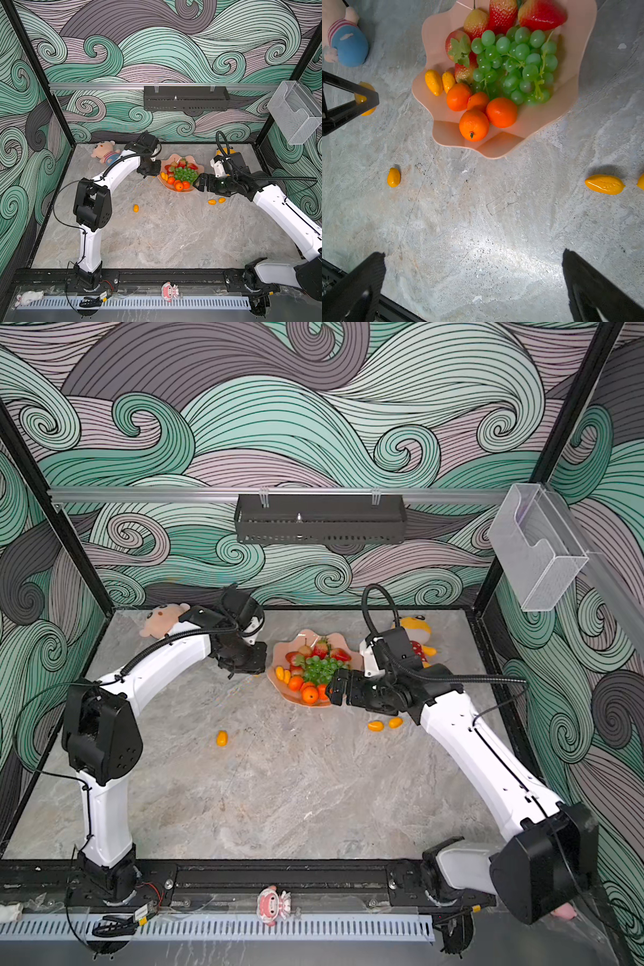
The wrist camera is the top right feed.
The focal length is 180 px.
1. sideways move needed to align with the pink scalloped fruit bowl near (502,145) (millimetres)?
43 mm to the right, approximately.
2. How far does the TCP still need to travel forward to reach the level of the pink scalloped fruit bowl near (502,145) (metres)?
That'd be 0.160 m.
